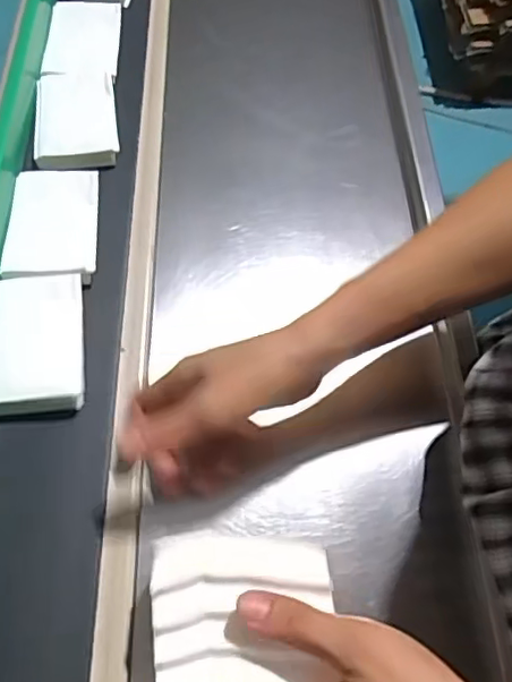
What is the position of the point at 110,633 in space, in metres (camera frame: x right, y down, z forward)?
(-0.093, 0.182, 0.424)

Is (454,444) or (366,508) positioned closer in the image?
(366,508)

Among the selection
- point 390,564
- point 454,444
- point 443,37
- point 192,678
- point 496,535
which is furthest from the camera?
point 443,37

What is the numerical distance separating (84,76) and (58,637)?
508mm

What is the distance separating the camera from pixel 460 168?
1934 millimetres

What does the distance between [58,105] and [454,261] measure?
426mm

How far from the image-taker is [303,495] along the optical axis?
18.33 inches

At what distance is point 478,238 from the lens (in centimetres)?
38.9

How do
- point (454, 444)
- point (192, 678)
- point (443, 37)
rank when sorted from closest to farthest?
point (192, 678) → point (454, 444) → point (443, 37)

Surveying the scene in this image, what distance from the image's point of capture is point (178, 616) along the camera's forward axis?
1.188 feet

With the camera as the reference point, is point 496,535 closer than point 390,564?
Yes

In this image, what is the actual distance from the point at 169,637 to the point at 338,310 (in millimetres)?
201

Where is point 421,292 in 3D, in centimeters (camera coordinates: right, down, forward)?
(9.8, -3.0, 39.0)

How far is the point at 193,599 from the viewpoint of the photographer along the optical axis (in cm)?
36.6

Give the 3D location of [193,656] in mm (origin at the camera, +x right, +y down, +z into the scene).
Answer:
(-34, 162, 356)

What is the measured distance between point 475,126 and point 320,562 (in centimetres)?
176.6

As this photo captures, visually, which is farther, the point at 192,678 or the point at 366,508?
the point at 366,508

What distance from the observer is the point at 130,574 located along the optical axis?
0.439 m

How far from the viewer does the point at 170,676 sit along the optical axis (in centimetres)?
35.0

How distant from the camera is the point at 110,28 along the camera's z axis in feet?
1.981

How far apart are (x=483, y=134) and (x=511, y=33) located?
34.5 centimetres

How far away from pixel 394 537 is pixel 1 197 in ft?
1.304

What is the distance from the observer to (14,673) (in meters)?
0.532
